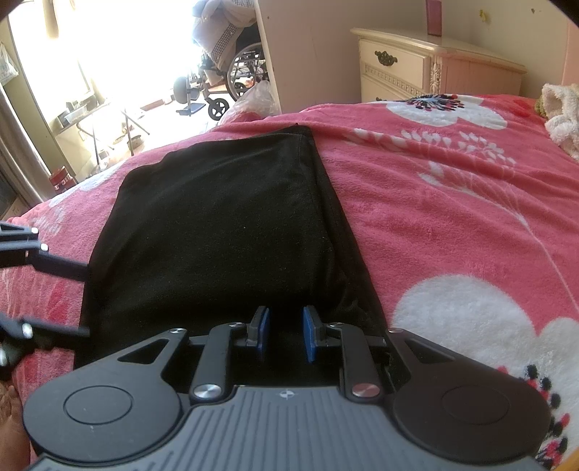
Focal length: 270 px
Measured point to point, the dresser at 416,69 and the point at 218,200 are 67.5 centimeters apart.
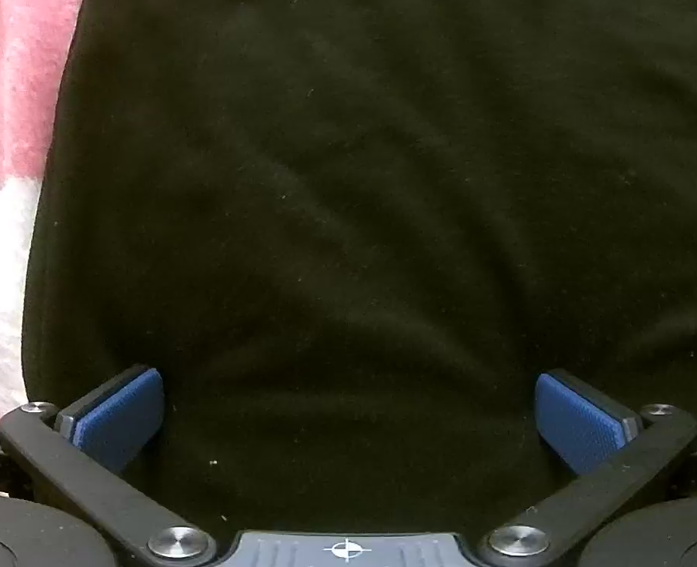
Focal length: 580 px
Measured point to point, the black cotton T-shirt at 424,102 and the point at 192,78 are 6.9 centimeters apart.
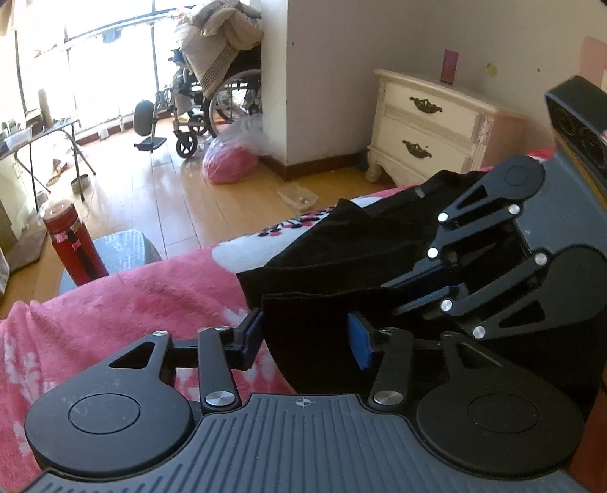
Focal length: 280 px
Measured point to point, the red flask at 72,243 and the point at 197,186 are 98.9 centimeters apart.
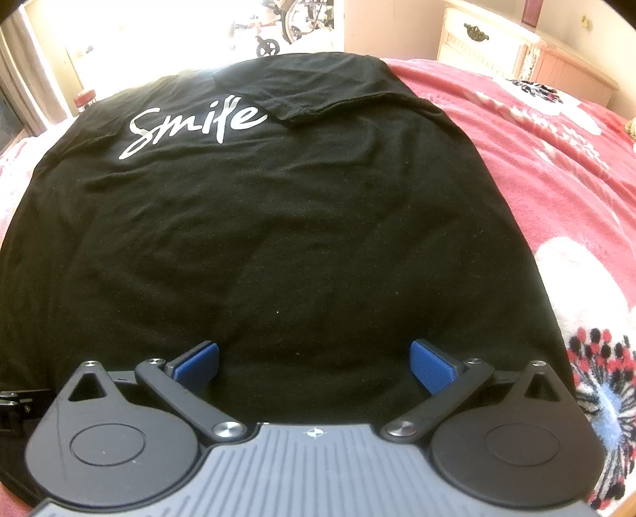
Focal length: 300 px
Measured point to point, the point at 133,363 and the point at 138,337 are 1.6 centimeters apart.
